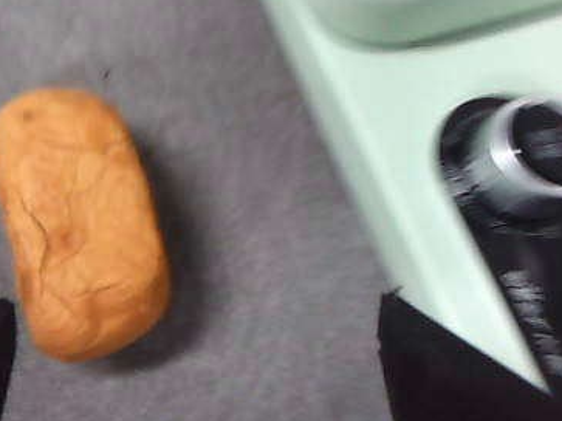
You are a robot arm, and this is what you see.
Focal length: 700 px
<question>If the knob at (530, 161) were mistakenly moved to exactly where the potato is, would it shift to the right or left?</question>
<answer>Left</answer>
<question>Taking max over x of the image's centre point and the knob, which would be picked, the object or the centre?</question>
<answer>The object</answer>
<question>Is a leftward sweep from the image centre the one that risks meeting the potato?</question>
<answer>Yes</answer>
